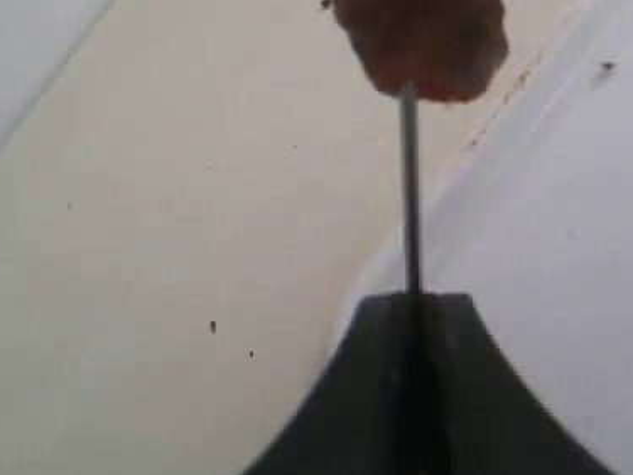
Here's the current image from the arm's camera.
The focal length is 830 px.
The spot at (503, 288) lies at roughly 9.2 inches from the camera.
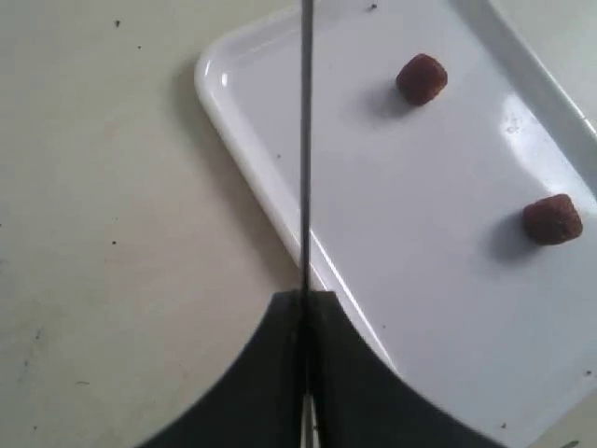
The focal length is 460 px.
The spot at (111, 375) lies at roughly 8.5 inches from the camera.
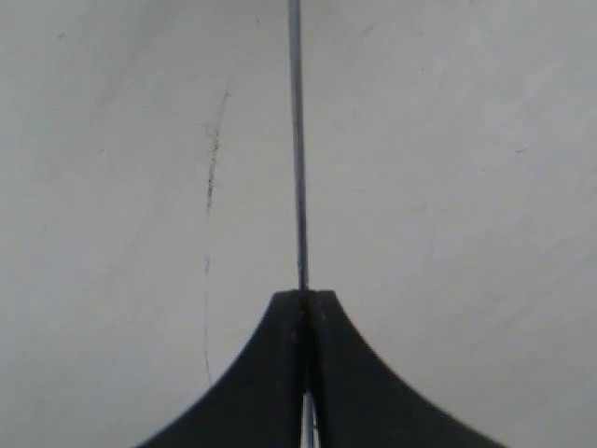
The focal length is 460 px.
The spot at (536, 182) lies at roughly 7.9 inches from the camera.
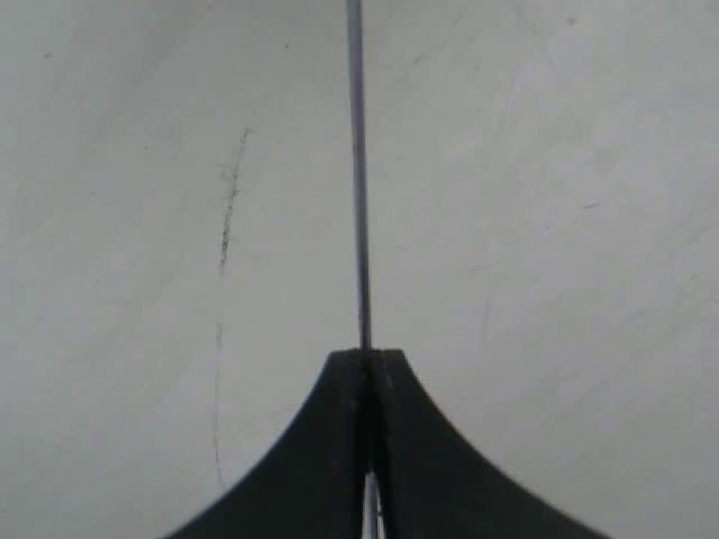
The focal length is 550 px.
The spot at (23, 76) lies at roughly 9.7 inches from the camera.
